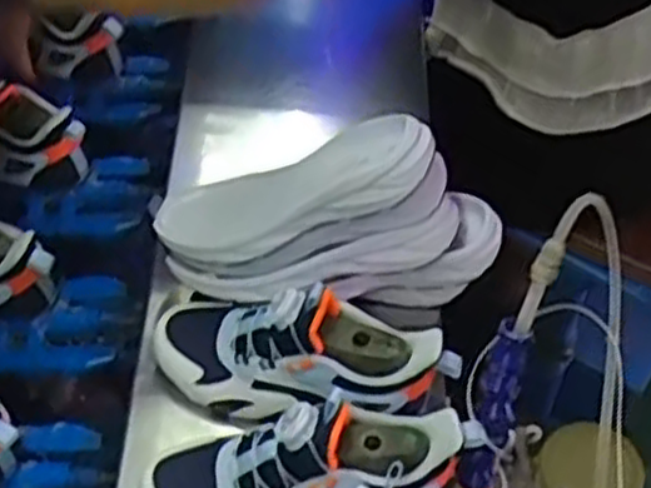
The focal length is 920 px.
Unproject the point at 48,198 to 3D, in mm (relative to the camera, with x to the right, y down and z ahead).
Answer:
(-260, -43, 865)

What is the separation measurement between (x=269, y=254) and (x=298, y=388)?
0.322 feet

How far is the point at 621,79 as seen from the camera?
87.9 cm

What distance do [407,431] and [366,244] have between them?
0.145m

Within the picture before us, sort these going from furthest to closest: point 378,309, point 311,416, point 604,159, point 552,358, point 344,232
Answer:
point 552,358, point 604,159, point 378,309, point 344,232, point 311,416

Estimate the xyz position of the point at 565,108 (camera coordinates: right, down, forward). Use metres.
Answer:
(0.237, -0.134, 0.913)

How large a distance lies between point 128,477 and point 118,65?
462 mm

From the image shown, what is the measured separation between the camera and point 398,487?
0.586 metres

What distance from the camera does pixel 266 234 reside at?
65.0 centimetres

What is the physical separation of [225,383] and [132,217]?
234 millimetres

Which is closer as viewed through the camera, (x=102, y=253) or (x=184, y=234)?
(x=184, y=234)

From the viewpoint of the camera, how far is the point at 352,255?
26.56 inches

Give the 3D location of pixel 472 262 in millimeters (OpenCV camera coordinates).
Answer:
(110, 14, 689)

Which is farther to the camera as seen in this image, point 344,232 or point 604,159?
point 604,159

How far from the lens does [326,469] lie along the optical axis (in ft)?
1.847

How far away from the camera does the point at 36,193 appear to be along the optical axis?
86.4 centimetres

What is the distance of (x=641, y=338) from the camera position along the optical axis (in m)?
1.094

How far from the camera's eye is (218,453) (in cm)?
62.0

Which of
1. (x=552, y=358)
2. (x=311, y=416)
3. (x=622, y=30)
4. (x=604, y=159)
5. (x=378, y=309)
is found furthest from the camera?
(x=552, y=358)

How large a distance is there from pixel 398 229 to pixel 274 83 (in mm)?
846

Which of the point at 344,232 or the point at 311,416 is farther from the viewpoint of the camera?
the point at 344,232

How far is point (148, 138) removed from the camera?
3.440 ft

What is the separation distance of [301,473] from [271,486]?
28 millimetres
